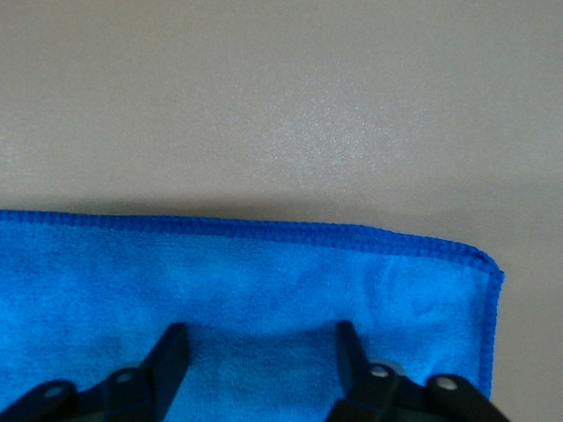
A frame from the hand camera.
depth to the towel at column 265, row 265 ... 142 millimetres
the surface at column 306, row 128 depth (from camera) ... 144 millimetres
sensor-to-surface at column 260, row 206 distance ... 146 millimetres
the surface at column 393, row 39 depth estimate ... 143 millimetres
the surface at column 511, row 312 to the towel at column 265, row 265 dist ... 114 millimetres
